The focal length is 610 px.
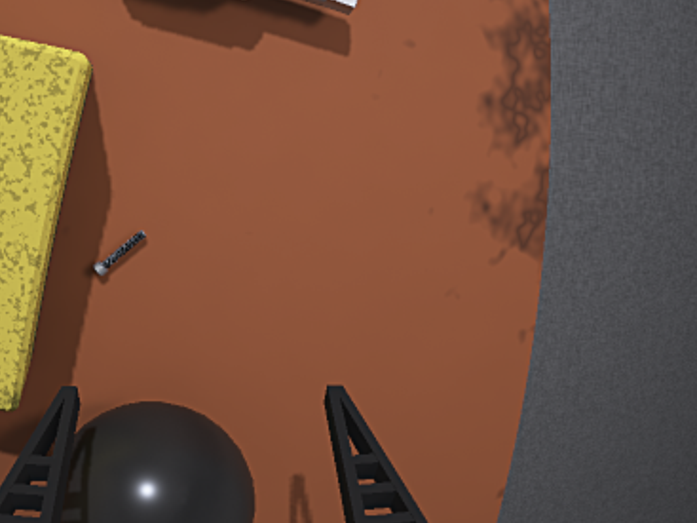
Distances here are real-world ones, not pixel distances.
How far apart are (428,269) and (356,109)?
0.066 metres

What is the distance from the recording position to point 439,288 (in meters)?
0.236

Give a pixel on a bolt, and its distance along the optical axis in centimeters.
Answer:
[118, 253], 18.4 centimeters

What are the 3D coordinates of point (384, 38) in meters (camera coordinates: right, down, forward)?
(0.015, -0.075, 0.202)

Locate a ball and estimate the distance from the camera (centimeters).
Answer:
[154, 501], 15.1 centimeters

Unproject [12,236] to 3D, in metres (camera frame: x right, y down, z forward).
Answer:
(-0.085, -0.006, 0.139)

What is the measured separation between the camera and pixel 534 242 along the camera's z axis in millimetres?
248

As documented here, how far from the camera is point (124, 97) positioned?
0.575 ft

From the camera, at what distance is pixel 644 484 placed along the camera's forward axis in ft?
5.758

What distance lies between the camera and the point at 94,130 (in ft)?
0.572

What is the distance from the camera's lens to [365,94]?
8.05 inches

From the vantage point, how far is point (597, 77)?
4.119ft

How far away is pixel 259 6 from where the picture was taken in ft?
0.601
